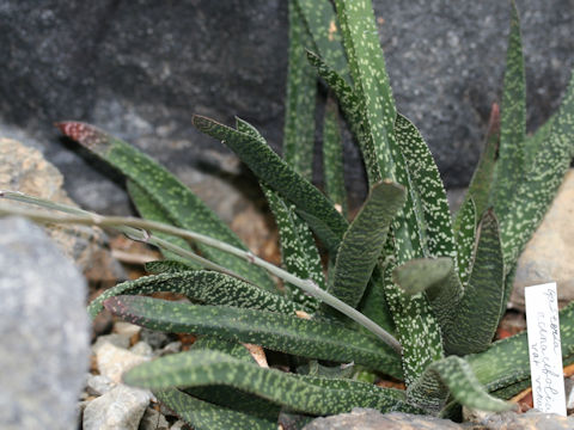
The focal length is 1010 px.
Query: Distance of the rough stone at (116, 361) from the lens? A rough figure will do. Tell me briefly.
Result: 0.57 m.
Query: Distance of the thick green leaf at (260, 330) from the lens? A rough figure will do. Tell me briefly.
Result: 0.48 m.
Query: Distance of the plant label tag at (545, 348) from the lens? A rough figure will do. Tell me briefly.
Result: 0.50 m.
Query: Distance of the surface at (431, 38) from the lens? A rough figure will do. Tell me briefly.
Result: 0.60 m.
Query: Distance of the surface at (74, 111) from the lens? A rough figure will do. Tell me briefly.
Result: 0.63 m.
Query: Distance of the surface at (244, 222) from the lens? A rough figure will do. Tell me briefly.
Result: 0.71 m.
